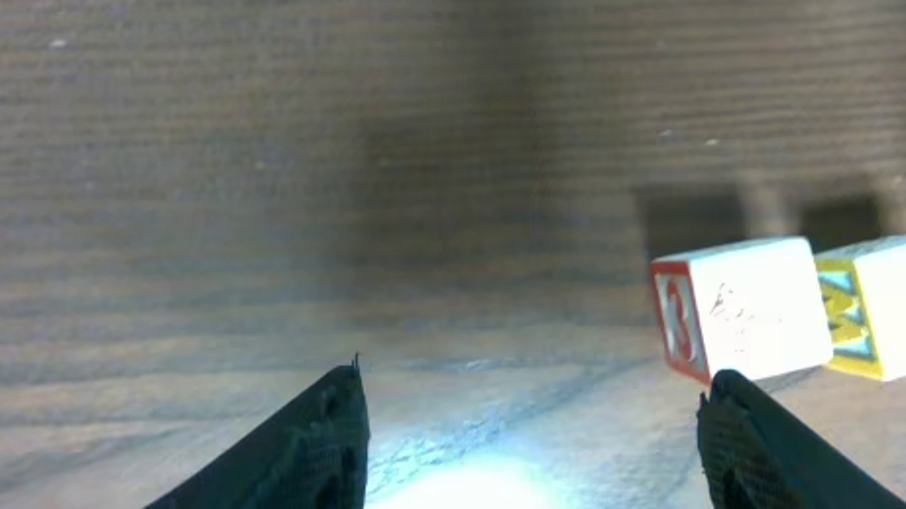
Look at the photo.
the block seen at (741, 321) lateral displacement from the fingertips:
4.8 cm to the right
end effector advance needed to reach the block seen at (741, 321):
4.6 cm
